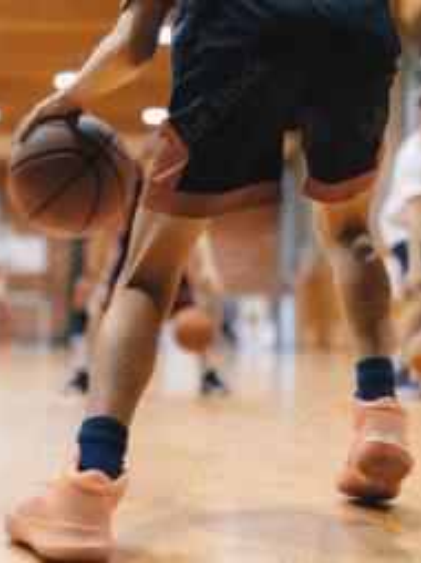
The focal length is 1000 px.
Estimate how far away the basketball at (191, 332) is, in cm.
565.2
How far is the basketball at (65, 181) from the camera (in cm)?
211.5
